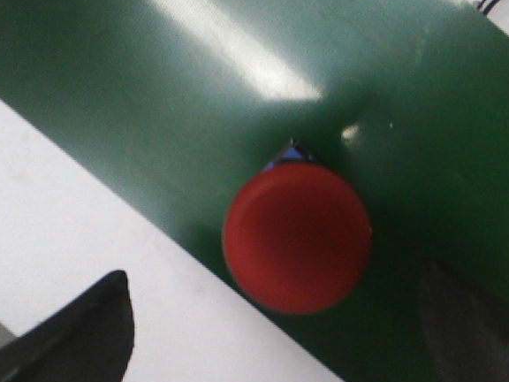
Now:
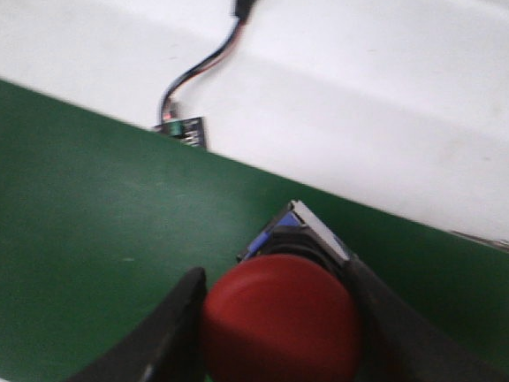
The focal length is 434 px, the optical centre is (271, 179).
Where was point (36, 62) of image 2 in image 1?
out of view
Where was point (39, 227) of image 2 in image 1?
[330, 128]
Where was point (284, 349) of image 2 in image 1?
moved
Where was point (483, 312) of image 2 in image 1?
out of view
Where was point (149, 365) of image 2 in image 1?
on the gripper
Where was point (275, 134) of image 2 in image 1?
out of view
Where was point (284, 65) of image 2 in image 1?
out of view
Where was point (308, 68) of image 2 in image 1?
out of view
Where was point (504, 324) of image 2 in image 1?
out of view
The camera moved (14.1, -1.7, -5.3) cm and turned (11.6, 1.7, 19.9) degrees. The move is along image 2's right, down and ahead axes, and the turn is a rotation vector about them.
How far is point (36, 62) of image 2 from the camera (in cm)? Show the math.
In image 1: out of view, so can't triangulate
Depth by eye ≈ 30.8 cm
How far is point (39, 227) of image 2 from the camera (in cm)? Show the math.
In image 1: (330, 128)
Lens distortion: small
Corrected for the turn = (330, 128) rotated by (-11.6, -1.7, -19.9) degrees = (311, 200)
Disparity in x = 311 - 39 = 272 px
Pixels from centre = 311 - 271 = 40 px
Depth = (focal length * move right - pixels from centre * move ahead) / disparity = (434 * 14.1 - 40 * (-5.3)) / 272 = (6119.4 - (-212)) / 272 = 6331.4 / 272 = 23.3 cm
